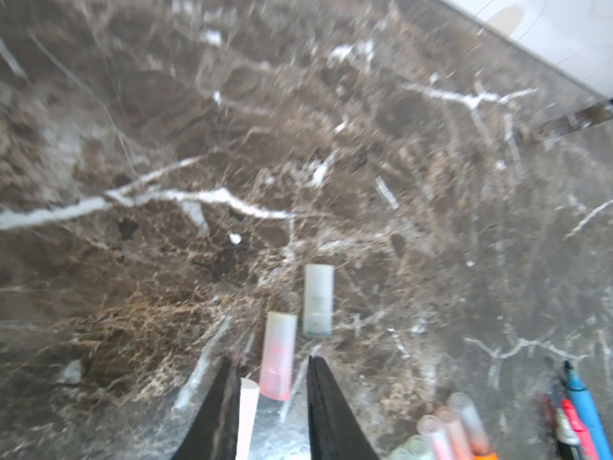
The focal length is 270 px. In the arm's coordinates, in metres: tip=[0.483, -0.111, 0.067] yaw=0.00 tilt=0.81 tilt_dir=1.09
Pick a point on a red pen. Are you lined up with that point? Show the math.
Red pen: pixel (587, 444)
Spot straight below the gripper: (237, 349)
Error right in the image ≈ 0.335 m
Error up in the image ≈ -0.106 m
Image right, in the arm's axes = (cos(yaw), sin(yaw)) = (cos(0.00), sin(0.00)) = (1.000, 0.000)
Image up, in the arm's axes = (-sin(yaw), cos(yaw)) = (0.000, 1.000)
Move = error right × image right + error up × image up = 0.335 × (1.000, 0.000) + (-0.106) × (0.000, 1.000) = (0.335, -0.106) m
Target = tip + move = (0.483, -0.111) + (0.335, -0.106) = (0.818, -0.217) m
Length of the move = √(0.335² + (-0.106)²) = 0.351 m
Lined up (within 0.02 m)? 0.351 ≥ 0.02, so no
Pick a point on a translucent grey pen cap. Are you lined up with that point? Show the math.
Translucent grey pen cap: pixel (317, 274)
Spot straight below the gripper: (237, 349)
Error right in the image ≈ 0.041 m
Error up in the image ≈ 0.034 m
Image right, in the arm's axes = (cos(yaw), sin(yaw)) = (cos(0.00), sin(0.00)) = (1.000, 0.000)
Image up, in the arm's axes = (-sin(yaw), cos(yaw)) = (0.000, 1.000)
Move = error right × image right + error up × image up = 0.041 × (1.000, 0.000) + 0.034 × (0.000, 1.000) = (0.041, 0.034) m
Target = tip + move = (0.483, -0.111) + (0.041, 0.034) = (0.524, -0.077) m
Length of the move = √(0.041² + 0.034²) = 0.053 m
Lined up (within 0.02 m)? 0.053 ≥ 0.02, so no
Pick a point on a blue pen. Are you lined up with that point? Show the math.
Blue pen: pixel (579, 394)
Spot straight below the gripper: (237, 349)
Error right in the image ≈ 0.342 m
Error up in the image ≈ -0.069 m
Image right, in the arm's axes = (cos(yaw), sin(yaw)) = (cos(0.00), sin(0.00)) = (1.000, 0.000)
Image up, in the arm's axes = (-sin(yaw), cos(yaw)) = (0.000, 1.000)
Move = error right × image right + error up × image up = 0.342 × (1.000, 0.000) + (-0.069) × (0.000, 1.000) = (0.342, -0.069) m
Target = tip + move = (0.483, -0.111) + (0.342, -0.069) = (0.825, -0.180) m
Length of the move = √(0.342² + (-0.069)²) = 0.349 m
Lined up (within 0.02 m)? 0.349 ≥ 0.02, so no
